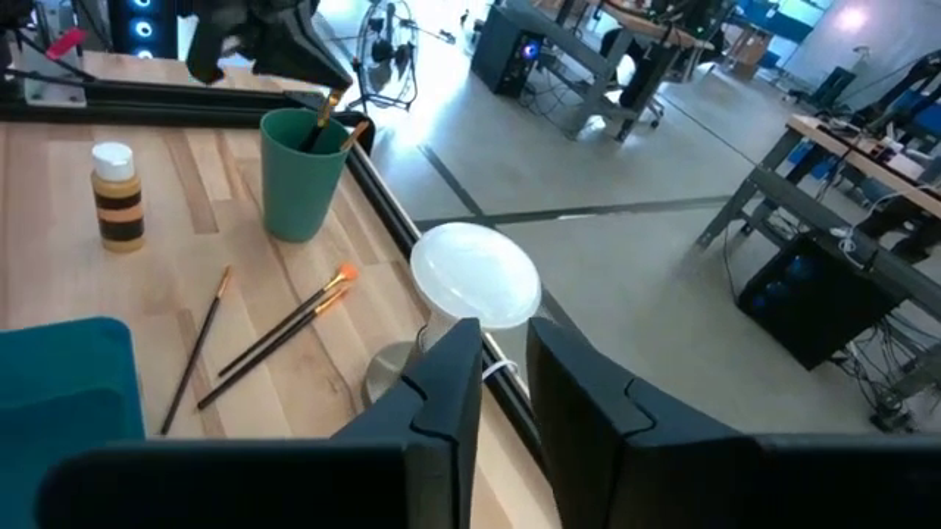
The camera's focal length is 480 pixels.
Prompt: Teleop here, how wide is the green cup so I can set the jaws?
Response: 3.0 inches.

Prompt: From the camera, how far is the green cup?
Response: 18.4 inches.

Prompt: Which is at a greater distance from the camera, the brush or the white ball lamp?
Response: The brush.

